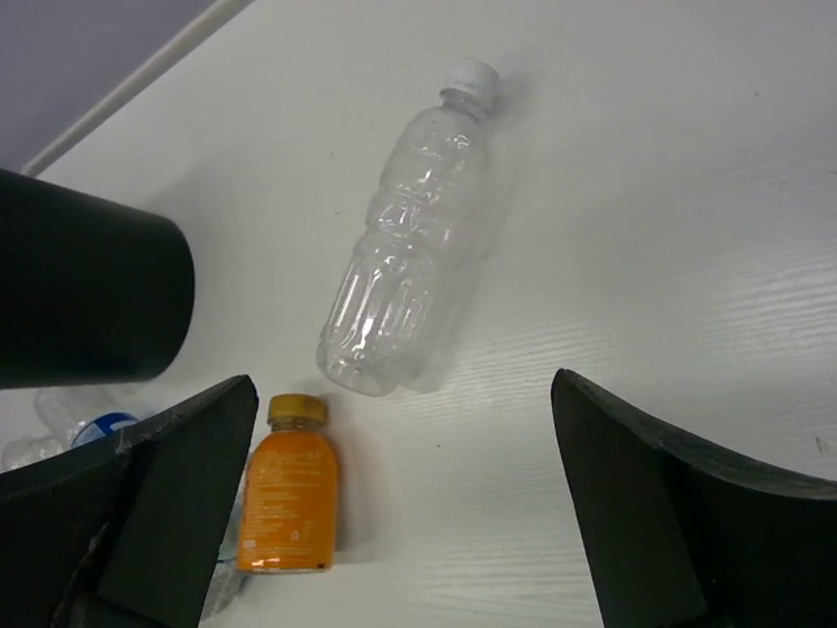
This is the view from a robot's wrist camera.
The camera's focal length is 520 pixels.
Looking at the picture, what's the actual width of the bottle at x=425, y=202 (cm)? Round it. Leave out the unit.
7
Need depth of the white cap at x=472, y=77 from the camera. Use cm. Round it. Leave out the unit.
32
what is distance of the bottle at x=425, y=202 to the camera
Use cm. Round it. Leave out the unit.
33
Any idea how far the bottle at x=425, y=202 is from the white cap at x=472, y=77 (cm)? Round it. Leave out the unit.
8
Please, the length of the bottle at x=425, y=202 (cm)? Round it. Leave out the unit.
23
